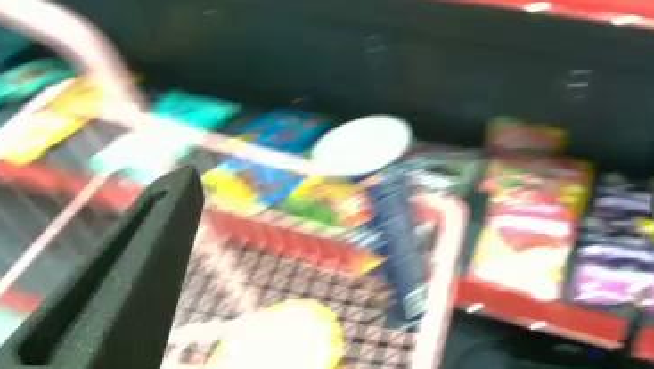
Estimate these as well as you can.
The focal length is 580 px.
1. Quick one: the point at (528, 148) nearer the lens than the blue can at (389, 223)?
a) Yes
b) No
b
